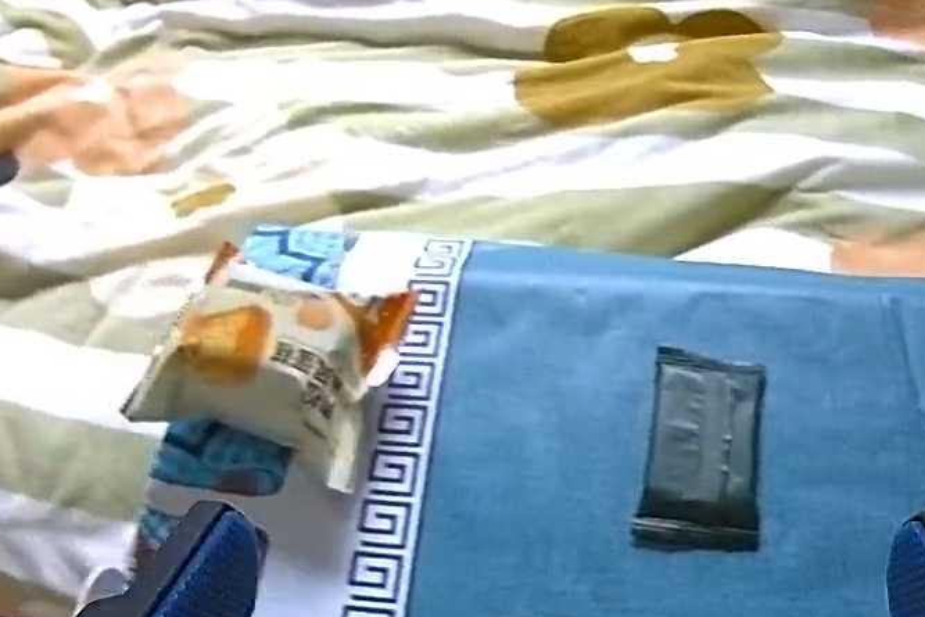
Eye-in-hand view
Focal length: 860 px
<question>Suppose the photo fades out column by column, beginning on the right. Is the dark green packet @ (701, 447) gone before the middle of the picture?</question>
<answer>yes</answer>
<question>Suppose a camera move to centre the dark green packet @ (701, 447) is too large. Which side of centre will the dark green packet @ (701, 447) end up on, right or left?</question>
<answer>left</answer>
